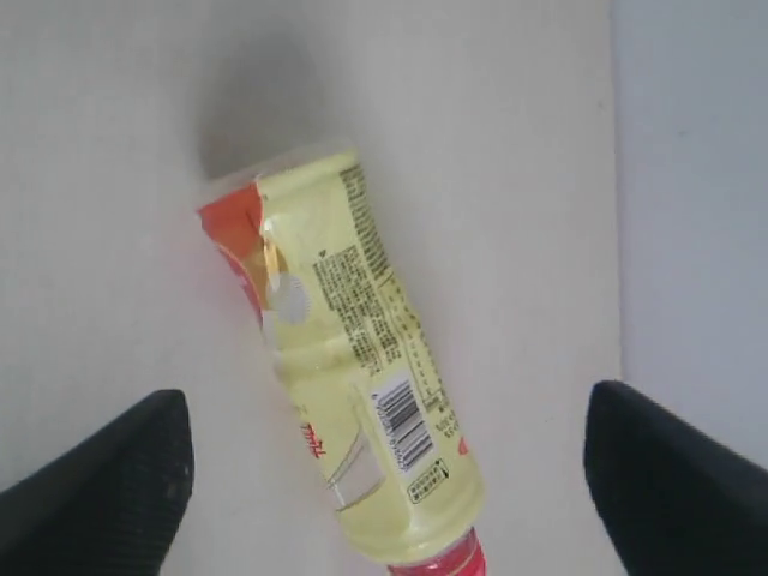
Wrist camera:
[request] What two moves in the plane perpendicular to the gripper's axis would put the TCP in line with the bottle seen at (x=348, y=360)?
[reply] The gripper should go 1.3 cm to the left and 3.4 cm down.
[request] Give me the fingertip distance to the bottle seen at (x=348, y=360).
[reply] Around 9.5 cm, I'd say.
